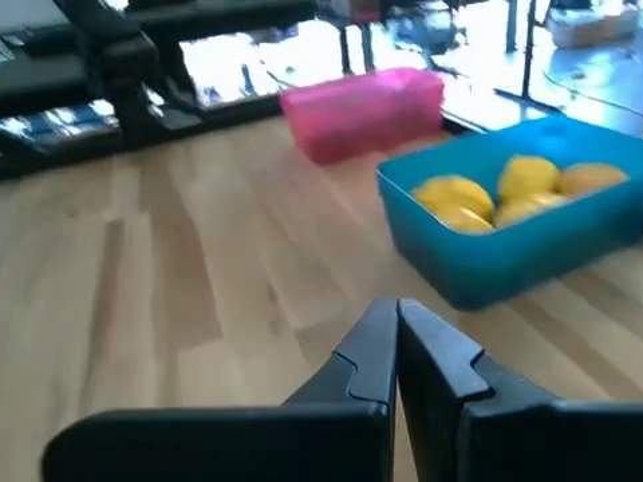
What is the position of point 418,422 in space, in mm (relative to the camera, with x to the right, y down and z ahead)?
(18, 34, 79)

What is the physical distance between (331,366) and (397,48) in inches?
149.66

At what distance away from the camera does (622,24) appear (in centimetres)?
412.6

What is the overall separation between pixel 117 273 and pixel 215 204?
12.4cm

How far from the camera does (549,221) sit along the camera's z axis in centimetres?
24.9

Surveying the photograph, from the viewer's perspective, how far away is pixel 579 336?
0.244 meters

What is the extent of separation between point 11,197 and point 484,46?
439.1 centimetres

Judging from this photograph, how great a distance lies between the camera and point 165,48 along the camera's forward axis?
0.919m

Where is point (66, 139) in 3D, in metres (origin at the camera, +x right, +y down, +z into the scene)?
(-0.370, -0.147, 0.664)

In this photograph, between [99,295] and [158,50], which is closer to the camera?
[99,295]

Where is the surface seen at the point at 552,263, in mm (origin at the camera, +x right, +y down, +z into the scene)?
(154, 15, 276)

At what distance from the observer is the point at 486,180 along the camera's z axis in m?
0.364

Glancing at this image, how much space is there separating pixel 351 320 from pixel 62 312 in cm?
22.5

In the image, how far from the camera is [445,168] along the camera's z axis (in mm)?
353

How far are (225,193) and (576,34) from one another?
495.0 cm

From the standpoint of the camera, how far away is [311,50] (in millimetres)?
3137

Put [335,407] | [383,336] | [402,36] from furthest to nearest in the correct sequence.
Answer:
1. [402,36]
2. [383,336]
3. [335,407]

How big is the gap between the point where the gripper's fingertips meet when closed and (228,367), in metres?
0.192

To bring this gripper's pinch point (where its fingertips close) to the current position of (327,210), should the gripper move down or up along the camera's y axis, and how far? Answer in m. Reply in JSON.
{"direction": "up", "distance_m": 0.048}

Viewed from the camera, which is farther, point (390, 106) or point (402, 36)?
point (402, 36)

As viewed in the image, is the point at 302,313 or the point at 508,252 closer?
the point at 508,252

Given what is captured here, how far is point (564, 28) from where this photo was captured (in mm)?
4100

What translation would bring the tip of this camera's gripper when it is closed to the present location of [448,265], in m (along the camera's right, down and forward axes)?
(0.058, -0.003, 0.155)

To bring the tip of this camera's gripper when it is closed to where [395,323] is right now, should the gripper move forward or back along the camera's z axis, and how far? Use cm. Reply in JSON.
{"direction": "back", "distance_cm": 2.2}

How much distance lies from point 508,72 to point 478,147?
400.5cm

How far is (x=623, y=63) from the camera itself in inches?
140.73

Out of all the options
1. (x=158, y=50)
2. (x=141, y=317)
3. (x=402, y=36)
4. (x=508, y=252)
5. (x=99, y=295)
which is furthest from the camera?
(x=402, y=36)
